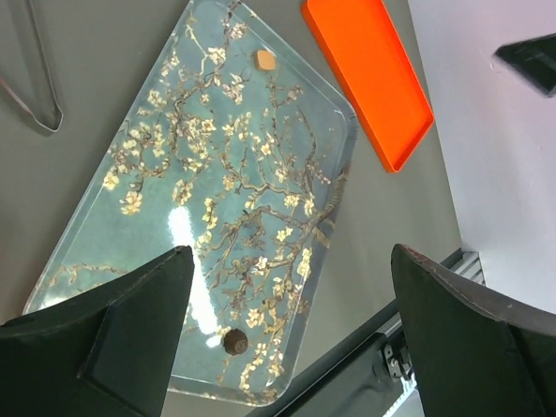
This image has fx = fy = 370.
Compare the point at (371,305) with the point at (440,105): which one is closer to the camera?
the point at (371,305)
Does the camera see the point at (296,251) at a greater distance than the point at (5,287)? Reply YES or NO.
YES
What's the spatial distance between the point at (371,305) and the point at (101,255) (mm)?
422 mm
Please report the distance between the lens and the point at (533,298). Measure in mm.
774 mm
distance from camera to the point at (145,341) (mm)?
105 mm
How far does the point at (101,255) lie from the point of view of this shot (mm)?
351 mm
